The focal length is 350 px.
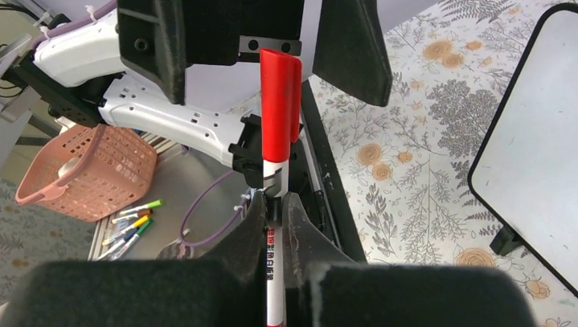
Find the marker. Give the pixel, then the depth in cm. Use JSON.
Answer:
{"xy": [277, 145], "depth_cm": 12.9}

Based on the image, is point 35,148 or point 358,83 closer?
point 358,83

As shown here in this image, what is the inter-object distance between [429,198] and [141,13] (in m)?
0.402

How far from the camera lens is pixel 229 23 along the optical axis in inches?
7.16

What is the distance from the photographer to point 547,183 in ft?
1.038

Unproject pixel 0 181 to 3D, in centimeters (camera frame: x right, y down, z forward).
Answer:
(-160.7, 9.8, 187.8)

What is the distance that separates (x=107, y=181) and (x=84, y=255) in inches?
66.41

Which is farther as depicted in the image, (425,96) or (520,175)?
(425,96)

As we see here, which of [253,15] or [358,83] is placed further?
[253,15]

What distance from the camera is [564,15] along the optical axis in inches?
10.93

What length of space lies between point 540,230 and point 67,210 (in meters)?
0.869

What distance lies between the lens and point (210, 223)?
0.635m

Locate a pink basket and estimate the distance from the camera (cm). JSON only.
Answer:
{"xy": [90, 172], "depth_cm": 69.0}

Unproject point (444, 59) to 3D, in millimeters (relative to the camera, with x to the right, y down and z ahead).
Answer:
(252, -169, 562)

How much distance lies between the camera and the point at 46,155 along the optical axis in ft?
2.759

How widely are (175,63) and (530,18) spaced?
0.596m

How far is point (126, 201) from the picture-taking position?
79.3cm

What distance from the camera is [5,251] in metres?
1.713

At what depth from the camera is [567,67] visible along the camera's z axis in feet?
0.924
